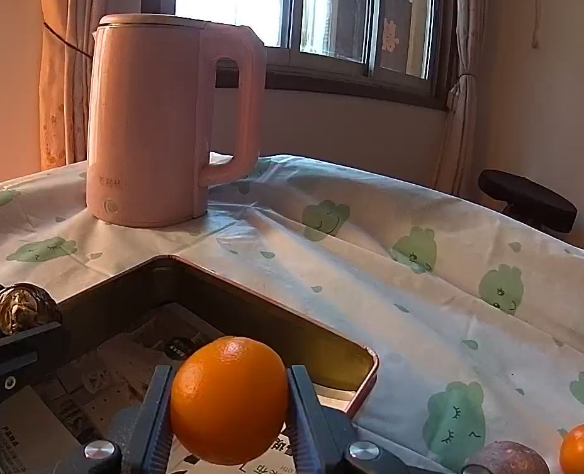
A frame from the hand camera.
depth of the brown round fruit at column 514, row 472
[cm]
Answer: 12.0
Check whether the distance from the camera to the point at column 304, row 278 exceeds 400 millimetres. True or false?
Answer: false
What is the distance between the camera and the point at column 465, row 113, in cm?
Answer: 202.9
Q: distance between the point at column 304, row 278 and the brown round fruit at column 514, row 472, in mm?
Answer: 222
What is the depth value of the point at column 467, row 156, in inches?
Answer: 84.8
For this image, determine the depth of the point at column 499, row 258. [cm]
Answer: 33.1
